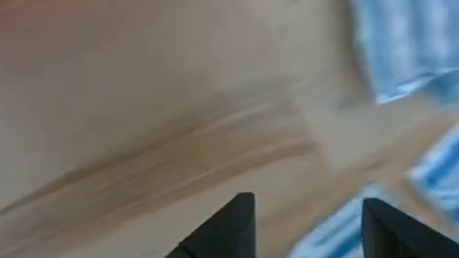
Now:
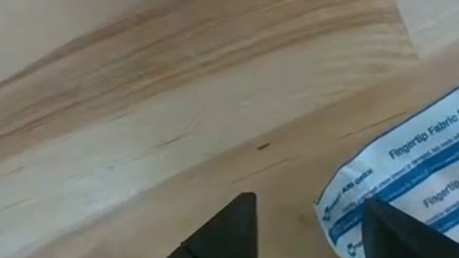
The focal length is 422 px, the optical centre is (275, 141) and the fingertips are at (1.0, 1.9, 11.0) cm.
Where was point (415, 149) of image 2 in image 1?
[333, 239]
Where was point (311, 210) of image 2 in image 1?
out of view
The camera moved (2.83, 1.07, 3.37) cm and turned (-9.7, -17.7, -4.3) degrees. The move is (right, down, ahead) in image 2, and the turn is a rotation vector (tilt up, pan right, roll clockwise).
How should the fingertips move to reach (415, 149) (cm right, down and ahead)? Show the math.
Same point in image 1: (333, 239)
Lens distortion: small
With the camera's turn undone = (333, 239) rotated by (9.7, 17.7, 4.3) degrees = (467, 180)
Disparity in x = 467 - 415 = 52 px
Pixels from centre = 467 - 275 = 192 px
Depth = (focal length × move right - pixels from centre × move ahead) / disparity = (422 × 2.83 - 192 × 3.37) / 52 = (1194.26 - 647.04) / 52 = 547.22 / 52 = 10.5 cm
Right of the camera = (x - centre x) × depth / focal length = (415 - 275) × 10.5 / 422 = 3.5 cm
Down from the camera = (y - centre y) × depth / focal length = (149 - 141) × 10.5 / 422 = 0.2 cm
From the fingertips = (right, down, depth) - fingertips = (3.5, 0.2, 10.5) - (1.0, 1.9, 11.0) = (2.5, -1.7, -0.5) cm
Between the fingers? maybe
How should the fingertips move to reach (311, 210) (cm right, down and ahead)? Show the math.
Same point in image 1: out of view, so can't triangulate
Depth ≈ 11.3 cm
Right of the camera = (x - centre x) × depth / focal length = (311 - 275) × 11.3 / 422 = 1.0 cm
Down from the camera = (y - centre y) × depth / focal length = (210 - 141) × 11.3 / 422 = 1.8 cm
From the fingertips = (right, down, depth) - fingertips = (1.0, 1.8, 11.3) - (1.0, 1.9, 11.0) = (0.0, -0.1, 0.3) cm
Between the fingers? yes
